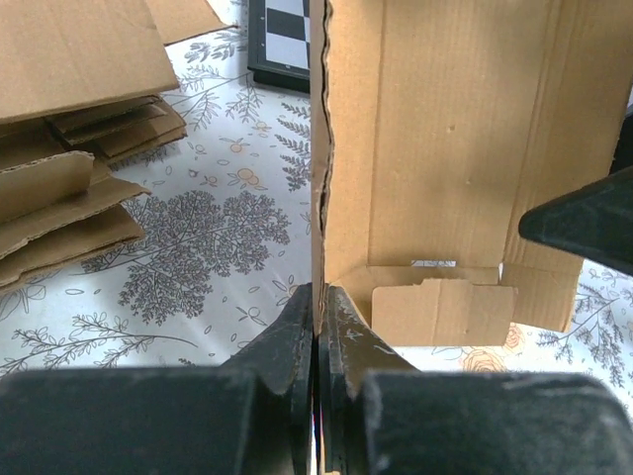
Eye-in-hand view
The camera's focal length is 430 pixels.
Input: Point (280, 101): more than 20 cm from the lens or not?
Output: Yes.
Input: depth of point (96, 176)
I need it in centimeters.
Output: 25.7 cm.
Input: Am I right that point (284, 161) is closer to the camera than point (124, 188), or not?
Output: No.
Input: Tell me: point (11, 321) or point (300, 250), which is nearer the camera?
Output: Point (11, 321).
